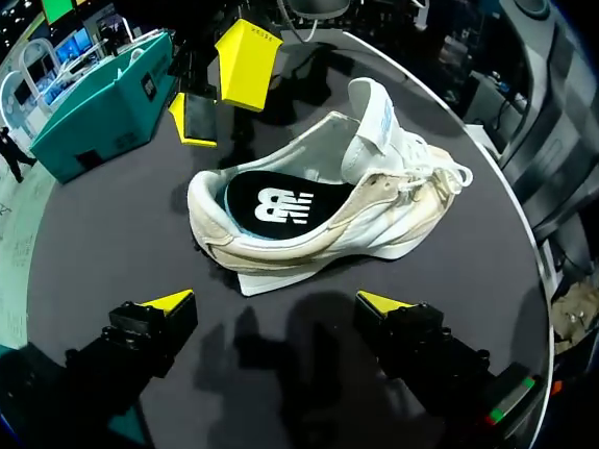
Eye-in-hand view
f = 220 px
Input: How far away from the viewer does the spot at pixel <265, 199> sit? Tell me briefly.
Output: Looks like 15.6 cm.
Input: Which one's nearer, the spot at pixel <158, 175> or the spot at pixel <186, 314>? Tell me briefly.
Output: The spot at pixel <186, 314> is the nearer one.
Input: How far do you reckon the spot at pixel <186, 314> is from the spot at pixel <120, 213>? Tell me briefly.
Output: The distance is about 27.3 cm.
